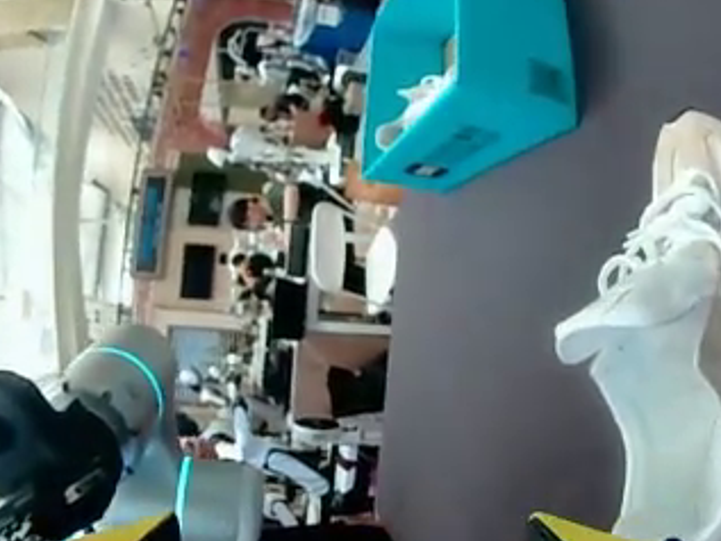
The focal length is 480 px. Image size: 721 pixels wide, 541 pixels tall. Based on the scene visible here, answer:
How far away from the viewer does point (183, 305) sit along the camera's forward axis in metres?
6.47

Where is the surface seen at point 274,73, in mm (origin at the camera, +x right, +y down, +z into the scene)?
(-967, -2291, 5137)

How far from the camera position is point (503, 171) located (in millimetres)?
598

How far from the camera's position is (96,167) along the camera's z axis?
6.56 m

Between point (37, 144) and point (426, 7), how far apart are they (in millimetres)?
7478

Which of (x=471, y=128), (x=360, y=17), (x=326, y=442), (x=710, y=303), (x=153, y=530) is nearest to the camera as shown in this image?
(x=153, y=530)

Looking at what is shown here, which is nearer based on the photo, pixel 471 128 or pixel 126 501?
pixel 126 501

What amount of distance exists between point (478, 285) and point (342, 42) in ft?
15.53

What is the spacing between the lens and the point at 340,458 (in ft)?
9.90

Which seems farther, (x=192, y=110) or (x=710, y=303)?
(x=192, y=110)

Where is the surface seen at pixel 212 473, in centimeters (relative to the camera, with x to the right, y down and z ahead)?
(-14.0, 18.7, 40.4)

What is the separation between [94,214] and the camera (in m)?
6.64

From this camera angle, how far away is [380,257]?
2.38 m

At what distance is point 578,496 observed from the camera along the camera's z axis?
0.37 m

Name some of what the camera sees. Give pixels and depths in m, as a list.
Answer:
- shoe [719, 360]: 0.169 m

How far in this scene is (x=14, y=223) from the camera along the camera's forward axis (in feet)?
19.79

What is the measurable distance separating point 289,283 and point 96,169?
5735mm

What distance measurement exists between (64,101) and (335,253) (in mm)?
6096
